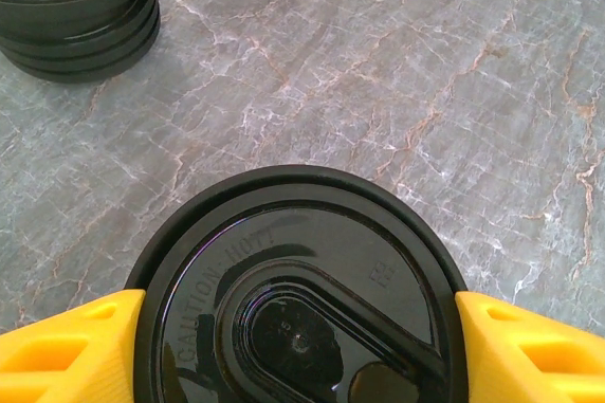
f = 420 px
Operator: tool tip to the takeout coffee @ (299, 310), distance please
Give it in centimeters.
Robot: ~0.5 cm
